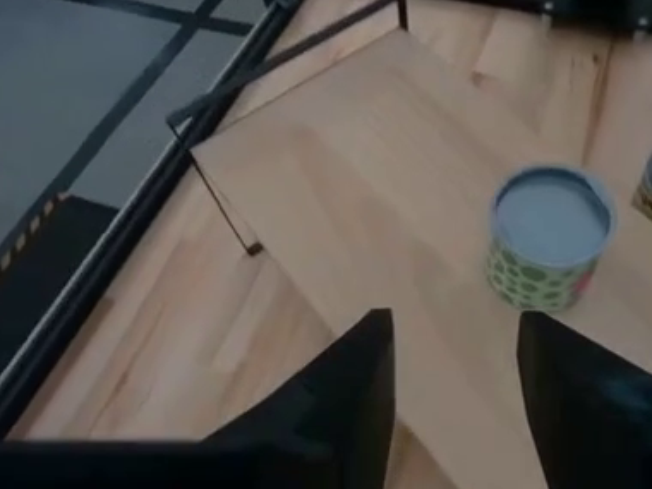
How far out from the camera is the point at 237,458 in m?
0.036

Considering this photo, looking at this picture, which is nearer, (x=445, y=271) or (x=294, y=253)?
(x=445, y=271)

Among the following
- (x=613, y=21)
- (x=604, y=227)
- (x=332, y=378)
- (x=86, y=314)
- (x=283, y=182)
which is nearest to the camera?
(x=332, y=378)

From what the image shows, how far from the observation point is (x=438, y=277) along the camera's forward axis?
329 mm

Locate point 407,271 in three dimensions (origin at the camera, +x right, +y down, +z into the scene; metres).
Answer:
(0.050, 0.017, 0.335)

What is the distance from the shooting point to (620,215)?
12.80 inches

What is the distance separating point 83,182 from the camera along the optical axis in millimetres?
1838

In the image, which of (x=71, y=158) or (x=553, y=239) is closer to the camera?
(x=553, y=239)

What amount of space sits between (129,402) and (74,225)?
4.533ft

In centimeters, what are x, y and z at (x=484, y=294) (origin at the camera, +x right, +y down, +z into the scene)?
(9.4, 2.9, 31.7)

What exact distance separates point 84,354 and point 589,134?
51.9 centimetres

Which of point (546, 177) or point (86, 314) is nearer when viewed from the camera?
point (546, 177)

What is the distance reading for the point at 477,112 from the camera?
391 millimetres

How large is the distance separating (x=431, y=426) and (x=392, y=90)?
0.821ft

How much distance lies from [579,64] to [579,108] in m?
0.070

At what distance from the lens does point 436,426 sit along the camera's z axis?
11.22 inches

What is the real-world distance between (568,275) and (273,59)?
0.257 metres

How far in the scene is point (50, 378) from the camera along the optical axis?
513 millimetres

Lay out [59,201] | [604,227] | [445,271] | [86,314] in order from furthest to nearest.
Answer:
[59,201] → [86,314] → [445,271] → [604,227]

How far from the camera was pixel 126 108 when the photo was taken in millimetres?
1988

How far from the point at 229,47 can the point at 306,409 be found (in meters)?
2.139

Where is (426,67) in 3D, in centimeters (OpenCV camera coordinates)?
(7.8, -13.7, 42.4)

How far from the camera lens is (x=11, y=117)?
2060 mm
